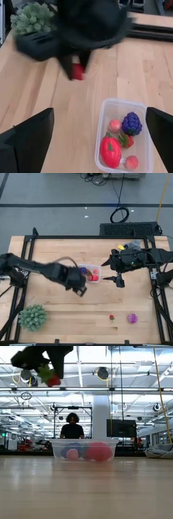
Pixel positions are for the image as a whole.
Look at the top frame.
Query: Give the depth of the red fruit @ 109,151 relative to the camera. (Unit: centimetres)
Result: 33.4 centimetres.
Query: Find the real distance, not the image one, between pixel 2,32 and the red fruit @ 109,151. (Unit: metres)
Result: 0.548 metres.
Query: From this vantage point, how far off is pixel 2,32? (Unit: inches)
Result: 22.4 inches.
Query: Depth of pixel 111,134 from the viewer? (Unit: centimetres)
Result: 40.3 centimetres.
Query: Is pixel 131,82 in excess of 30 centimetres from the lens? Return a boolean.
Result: True
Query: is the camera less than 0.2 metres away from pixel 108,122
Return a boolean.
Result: False
